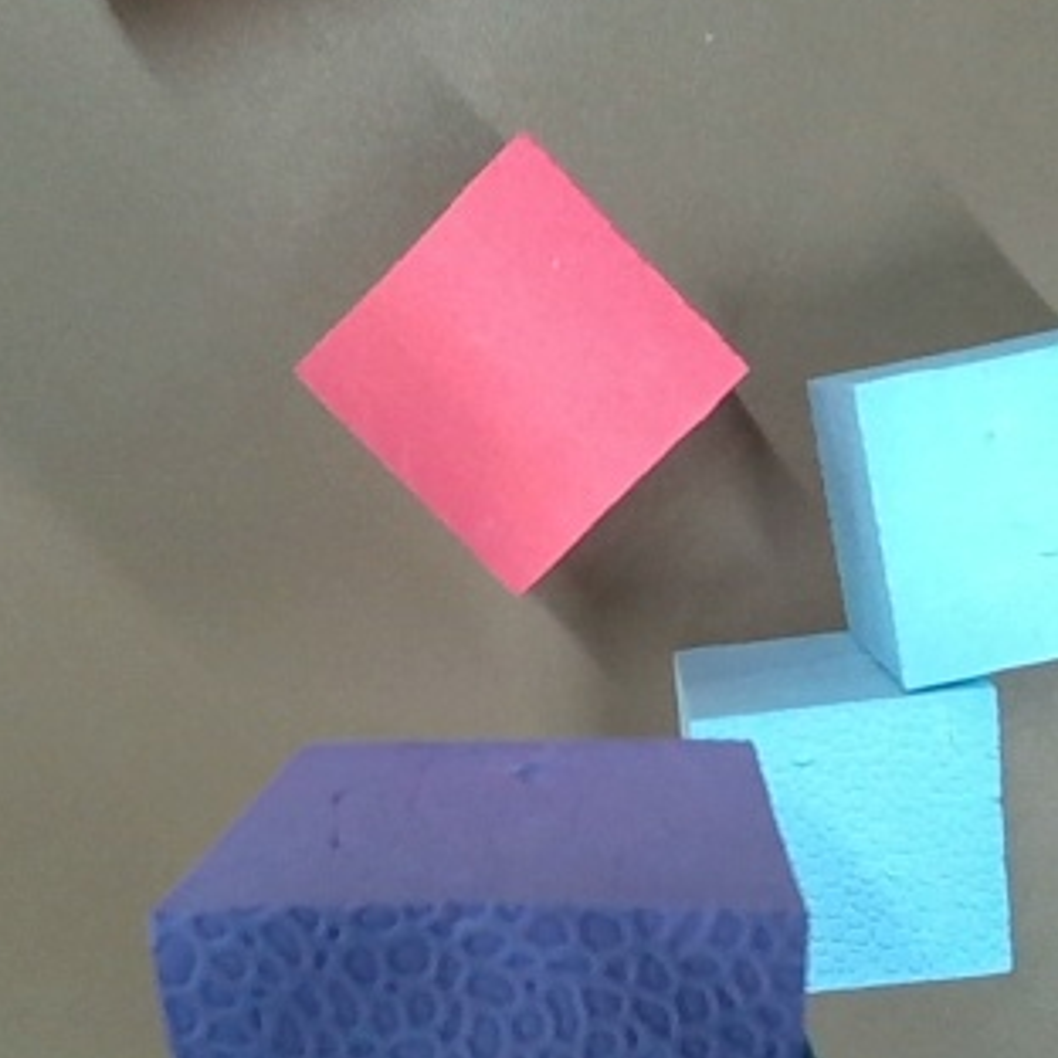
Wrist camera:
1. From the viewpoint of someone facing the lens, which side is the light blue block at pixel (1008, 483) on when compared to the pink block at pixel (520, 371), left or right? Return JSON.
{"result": "left"}
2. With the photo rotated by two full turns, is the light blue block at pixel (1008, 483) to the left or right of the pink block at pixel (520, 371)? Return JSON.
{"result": "right"}
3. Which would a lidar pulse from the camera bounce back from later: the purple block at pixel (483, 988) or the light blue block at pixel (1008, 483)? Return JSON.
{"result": "the light blue block"}
